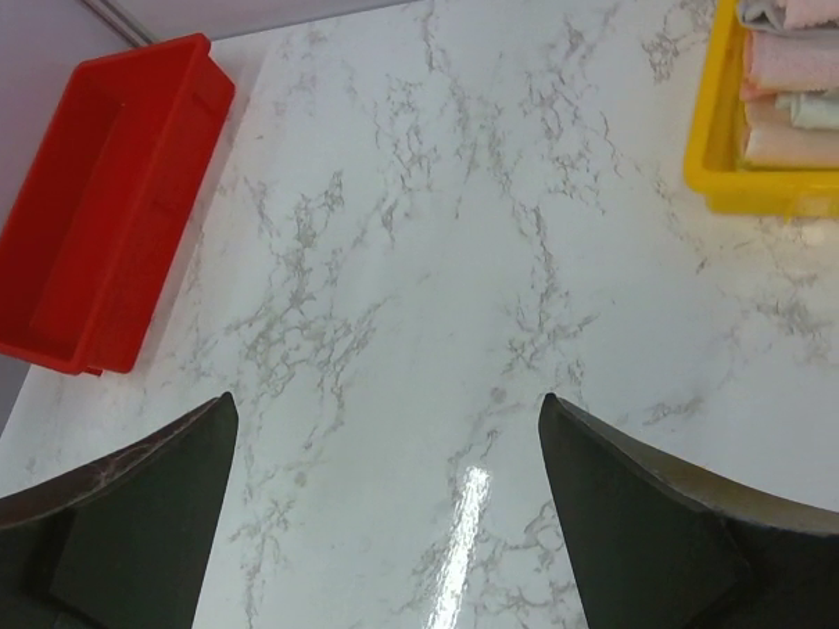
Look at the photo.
Prompt: Side of the yellow tray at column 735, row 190 with respect to the end effector: left or right?
Response: Right.

Prompt: Compute the distance along the gripper's forward axis from the finger tips to the yellow tray.
Response: 8.1 inches.

Prompt: What direction, left or right, puts the gripper in line with the pink towel at column 778, row 63?
Response: Right.

Prompt: Along the line the hand is pointing, how far ahead of the fingertips does the pink towel at column 778, row 63 lie?
Response: 10.6 inches.

